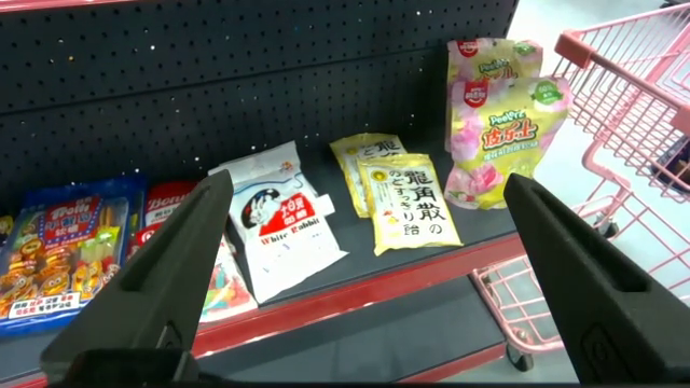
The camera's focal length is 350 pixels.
Estimate how far from the lens pixel (190, 172) is. Measure in centimeters. Reply in plain English. The camera sees pixel (190, 172) at a depth of 61.1 centimeters.
Given pixel (78, 189) and pixel (43, 37), return the one farther from the camera. Reply in plain English. Between pixel (78, 189) and pixel (43, 37), the more distant from the lens is pixel (78, 189).
Which lies at a shorter distance from the camera: pixel (29, 320) or pixel (593, 249)? Reply in plain English. In this photo, of pixel (29, 320) and pixel (593, 249), the one closer to the camera is pixel (593, 249).
Which one is closer to the lens, pixel (477, 51) or pixel (208, 42), in this image? Reply in plain English. Of the two, pixel (477, 51) and pixel (208, 42), the one nearest the camera is pixel (208, 42).
Please give distance of pixel (29, 320) from pixel (208, 42). Measure in centimeters. Reply in plain English. The distance separating pixel (29, 320) and pixel (208, 42) is roughly 40.6 centimeters.
What is the true 3D distance from pixel (593, 249) to pixel (78, 189)? Measure in centimeters. Reply in plain English. The actual distance between pixel (593, 249) and pixel (78, 189) is close to 65.7 centimeters.
